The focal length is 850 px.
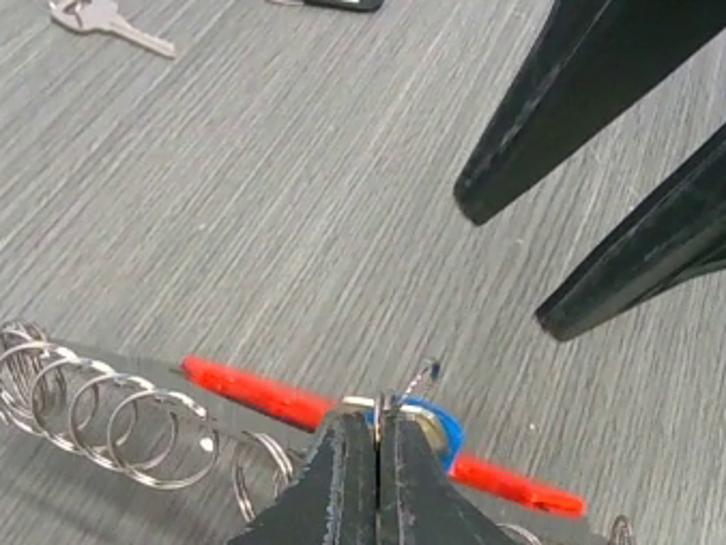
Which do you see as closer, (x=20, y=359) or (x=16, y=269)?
(x=20, y=359)

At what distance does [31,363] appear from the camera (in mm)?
227

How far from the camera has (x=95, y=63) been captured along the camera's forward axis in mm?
327

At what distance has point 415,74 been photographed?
1.154ft

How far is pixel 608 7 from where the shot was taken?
5.26 inches

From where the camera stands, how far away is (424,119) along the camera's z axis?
334 millimetres

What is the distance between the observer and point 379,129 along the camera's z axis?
32.6 cm

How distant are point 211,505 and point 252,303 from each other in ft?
0.22

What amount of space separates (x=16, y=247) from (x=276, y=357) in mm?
89

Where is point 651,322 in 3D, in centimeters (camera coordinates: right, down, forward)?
(9.9, 1.7, 28.4)

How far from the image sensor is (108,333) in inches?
9.93

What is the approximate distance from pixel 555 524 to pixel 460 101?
0.613 ft

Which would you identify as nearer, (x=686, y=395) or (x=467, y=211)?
(x=467, y=211)

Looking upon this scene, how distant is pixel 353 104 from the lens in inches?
13.13

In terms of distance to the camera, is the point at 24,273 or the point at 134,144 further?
the point at 134,144

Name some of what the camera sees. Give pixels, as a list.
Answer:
- blue-headed key (437, 438)

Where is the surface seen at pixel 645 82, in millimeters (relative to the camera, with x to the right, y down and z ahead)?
(54, -36, 163)

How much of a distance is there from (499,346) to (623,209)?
0.09 metres
